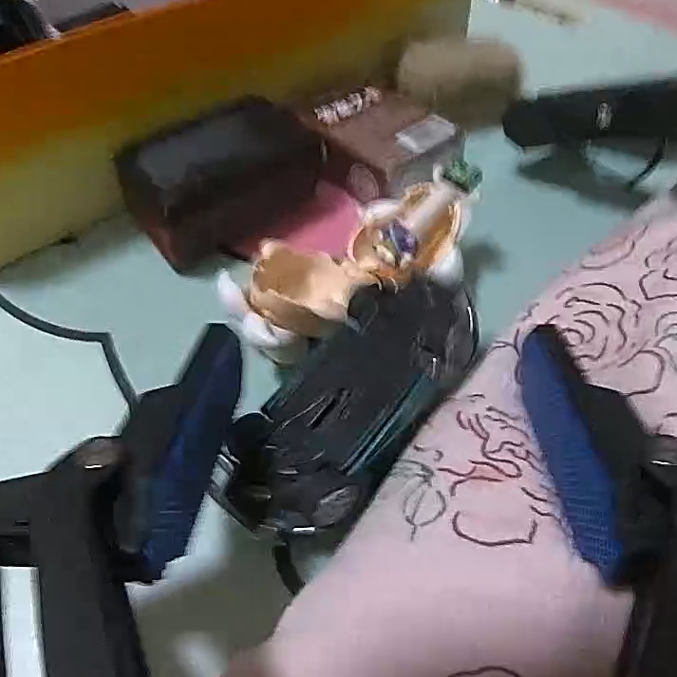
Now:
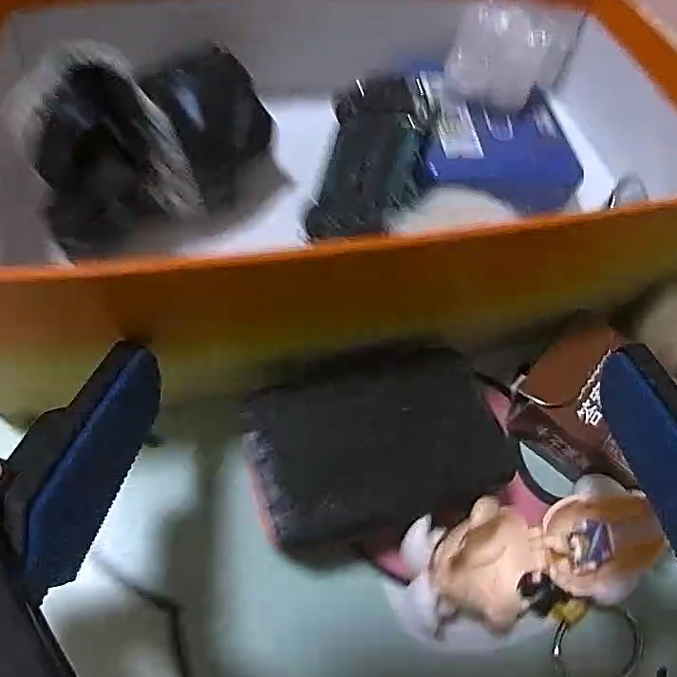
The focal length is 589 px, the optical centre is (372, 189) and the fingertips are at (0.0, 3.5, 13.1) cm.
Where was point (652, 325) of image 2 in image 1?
[403, 67]
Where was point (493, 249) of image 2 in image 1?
[264, 4]
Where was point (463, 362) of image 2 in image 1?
[273, 105]
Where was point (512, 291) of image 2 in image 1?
[290, 47]
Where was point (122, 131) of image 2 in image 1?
[20, 30]
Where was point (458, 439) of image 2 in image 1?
[279, 132]
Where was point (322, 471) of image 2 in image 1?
[189, 164]
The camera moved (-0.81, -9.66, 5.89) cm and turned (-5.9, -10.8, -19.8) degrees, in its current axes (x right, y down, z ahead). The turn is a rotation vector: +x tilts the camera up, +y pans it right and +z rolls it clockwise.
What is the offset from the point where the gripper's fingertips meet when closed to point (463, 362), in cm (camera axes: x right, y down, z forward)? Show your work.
Same point in image 1: (273, 105)
Lens distortion: small
Without the rotation = (273, 105) rotated by (5.9, 10.8, 19.8) degrees = (427, 34)
Disparity in y = 34 - 362 = -328 px
Pixels from centre = 34 - 189 = -155 px
Depth = (focal length * move down - pixels from centre * move ahead) / disparity = (589 * (-9.66) - (-155) * 5.89) / (-328) = (-5689.74 - (-912.95)) / (-328) = -4776.79 / (-328) = 14.6 cm
Right of the camera: about 2.4 cm
Down from the camera: about 4.5 cm
Offset = (right, down, depth) - fingertips = (2.4, 4.5, 14.6) - (0.0, 3.5, 13.1) = (2.4, 1.0, 1.5) cm
Would closing now pinch that exact spot? maybe
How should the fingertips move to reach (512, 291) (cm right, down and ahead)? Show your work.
Same point in image 1: (290, 47)
Lens distortion: small
Without the rotation = (290, 47) rotated by (5.9, 10.8, 19.8) degrees = (464, -19)
Disparity in y = -19 - 291 = -310 px
Pixels from centre = -19 - 189 = -208 px
Depth = (focal length * move down - pixels from centre * move ahead) / disparity = (589 * (-9.66) - (-208) * 5.89) / (-310) = (-5689.74 - (-1225.12)) / (-310) = -4464.62 / (-310) = 14.4 cm
Right of the camera = (x - centre x) * depth / focal length = (512 - 372) * 14.4 / 589 = 3.4 cm
Down from the camera = (y - centre y) * depth / focal length = (291 - 189) * 14.4 / 589 = 2.5 cm
Offset = (right, down, depth) - fingertips = (3.4, 2.5, 14.4) - (0.0, 3.5, 13.1) = (3.4, -1.0, 1.3) cm
Would closing now pinch that exact spot? no
